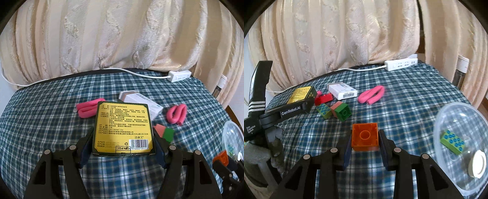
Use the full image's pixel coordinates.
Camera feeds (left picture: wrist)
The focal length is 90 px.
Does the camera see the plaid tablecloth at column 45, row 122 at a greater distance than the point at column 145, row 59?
no
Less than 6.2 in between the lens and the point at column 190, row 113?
no
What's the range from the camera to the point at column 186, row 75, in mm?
roughly 386 mm
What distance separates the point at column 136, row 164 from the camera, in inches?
roughly 5.7 in
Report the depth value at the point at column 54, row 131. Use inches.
roughly 7.2 in
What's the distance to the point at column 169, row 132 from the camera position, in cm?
roughly 16.1 cm
